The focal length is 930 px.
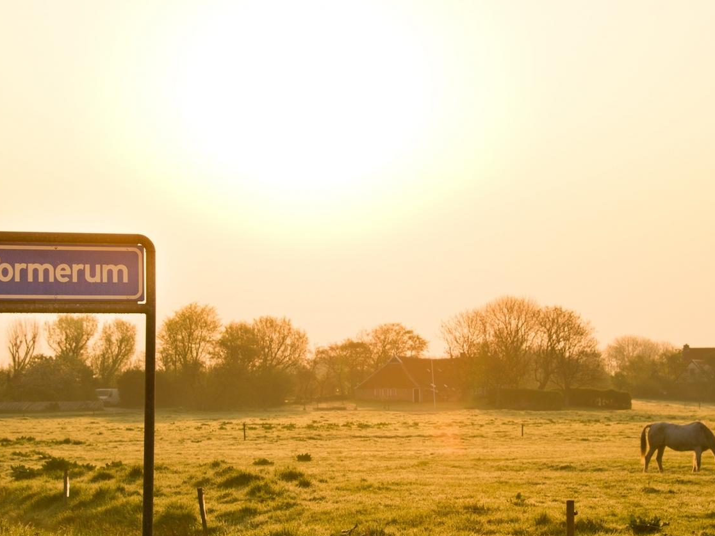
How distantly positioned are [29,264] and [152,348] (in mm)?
1390

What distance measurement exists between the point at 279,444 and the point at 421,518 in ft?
92.0

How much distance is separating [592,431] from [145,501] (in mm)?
48926

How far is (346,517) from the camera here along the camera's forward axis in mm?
18586

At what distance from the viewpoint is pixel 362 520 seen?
706 inches

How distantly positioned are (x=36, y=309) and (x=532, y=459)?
89.7 feet

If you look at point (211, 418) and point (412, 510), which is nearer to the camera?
point (412, 510)

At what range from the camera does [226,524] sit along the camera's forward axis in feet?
62.2

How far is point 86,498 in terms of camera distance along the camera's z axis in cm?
2250

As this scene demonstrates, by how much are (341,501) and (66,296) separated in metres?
13.8

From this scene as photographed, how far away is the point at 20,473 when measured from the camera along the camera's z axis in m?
28.0

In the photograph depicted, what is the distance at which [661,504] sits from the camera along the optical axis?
2020cm

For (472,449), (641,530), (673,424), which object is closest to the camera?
(641,530)

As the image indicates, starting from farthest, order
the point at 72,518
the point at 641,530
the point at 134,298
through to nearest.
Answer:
1. the point at 72,518
2. the point at 641,530
3. the point at 134,298

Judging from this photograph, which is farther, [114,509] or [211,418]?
[211,418]

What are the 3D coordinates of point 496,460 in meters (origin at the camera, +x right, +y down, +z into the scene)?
(5.09, 7.05, 33.78)

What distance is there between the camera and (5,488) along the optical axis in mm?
24920

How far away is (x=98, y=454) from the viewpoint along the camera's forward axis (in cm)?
3855

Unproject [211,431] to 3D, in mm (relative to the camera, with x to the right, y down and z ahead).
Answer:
(-8875, 9962, 56368)

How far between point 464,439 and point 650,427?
1758 centimetres

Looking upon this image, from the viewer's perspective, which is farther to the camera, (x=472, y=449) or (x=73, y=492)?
(x=472, y=449)

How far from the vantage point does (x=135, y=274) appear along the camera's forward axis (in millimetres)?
8806

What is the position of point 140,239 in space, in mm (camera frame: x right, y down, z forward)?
(-2053, -265, 8833)
